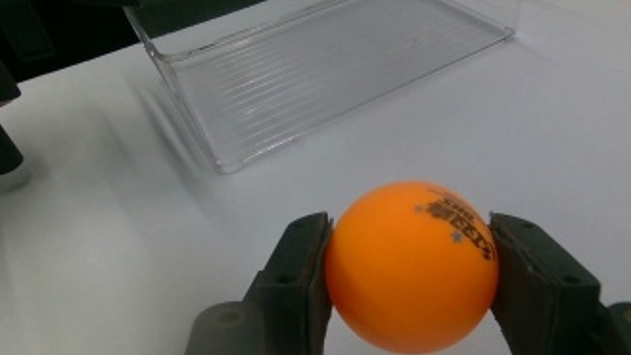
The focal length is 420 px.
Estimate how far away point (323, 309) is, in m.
0.083
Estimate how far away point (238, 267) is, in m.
0.209
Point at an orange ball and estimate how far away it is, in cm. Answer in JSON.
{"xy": [409, 258], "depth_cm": 7.5}
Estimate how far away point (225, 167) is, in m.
0.259
